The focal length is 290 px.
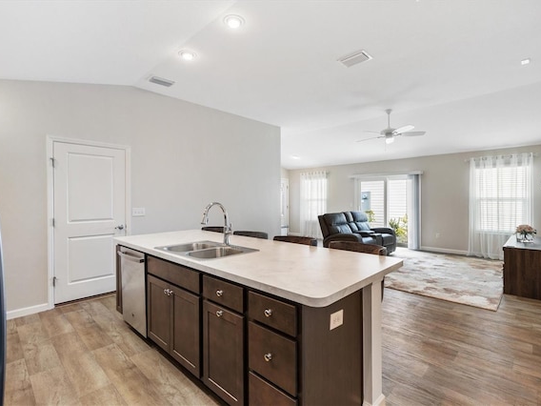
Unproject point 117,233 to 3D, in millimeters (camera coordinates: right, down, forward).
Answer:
(-2056, 417, 4013)

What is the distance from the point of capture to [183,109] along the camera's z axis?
4600 mm

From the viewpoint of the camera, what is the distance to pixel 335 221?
21.1 feet

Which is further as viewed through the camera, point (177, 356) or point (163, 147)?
point (163, 147)

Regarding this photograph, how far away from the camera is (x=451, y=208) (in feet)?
22.8

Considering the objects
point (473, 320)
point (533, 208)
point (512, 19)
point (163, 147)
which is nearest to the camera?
point (512, 19)

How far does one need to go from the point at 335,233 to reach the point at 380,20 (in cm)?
426

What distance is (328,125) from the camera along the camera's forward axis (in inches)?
239

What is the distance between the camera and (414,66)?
3.39 m

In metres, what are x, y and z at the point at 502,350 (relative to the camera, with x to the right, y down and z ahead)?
(1.96, 1.24, 2.44)

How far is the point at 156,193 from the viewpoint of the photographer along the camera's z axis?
431cm

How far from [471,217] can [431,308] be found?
14.1ft

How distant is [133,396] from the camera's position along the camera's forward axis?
75.5 inches

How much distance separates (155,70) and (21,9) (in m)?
1.53

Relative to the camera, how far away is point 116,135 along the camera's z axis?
394 centimetres

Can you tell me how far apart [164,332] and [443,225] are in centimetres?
699

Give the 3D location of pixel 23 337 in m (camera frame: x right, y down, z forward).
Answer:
(-2.27, 1.24, 2.76)

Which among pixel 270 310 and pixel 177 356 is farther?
pixel 177 356

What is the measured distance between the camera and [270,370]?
144cm

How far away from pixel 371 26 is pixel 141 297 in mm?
3128

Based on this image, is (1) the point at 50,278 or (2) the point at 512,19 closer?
(2) the point at 512,19

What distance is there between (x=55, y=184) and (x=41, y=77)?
1.18 meters

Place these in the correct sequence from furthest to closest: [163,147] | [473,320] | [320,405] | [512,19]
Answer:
[163,147] > [473,320] > [512,19] > [320,405]
